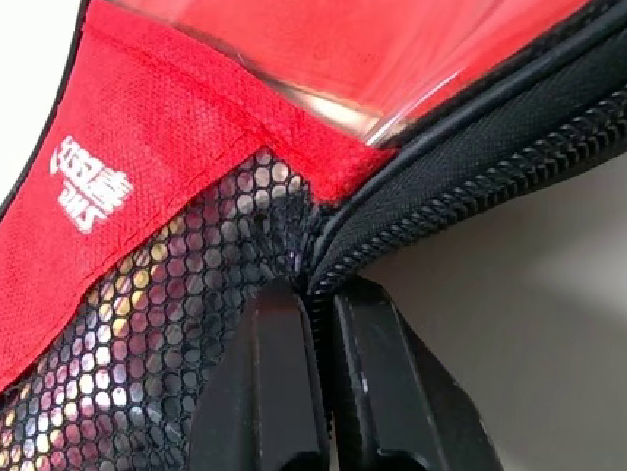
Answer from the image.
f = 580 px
Now determine: the point at (504, 103) or the point at (173, 123), which is farther from the camera?
Farther: the point at (173, 123)
Could you estimate how far the point at (598, 31) is from the camera?
Around 6.8 cm.
If you measured straight from the point at (598, 31) to the point at (73, 230) with a ruler, what would you get?
That's roughly 10.2 cm.
Which is the more distant of the point at (73, 230) and the point at (288, 132)?
That's the point at (73, 230).
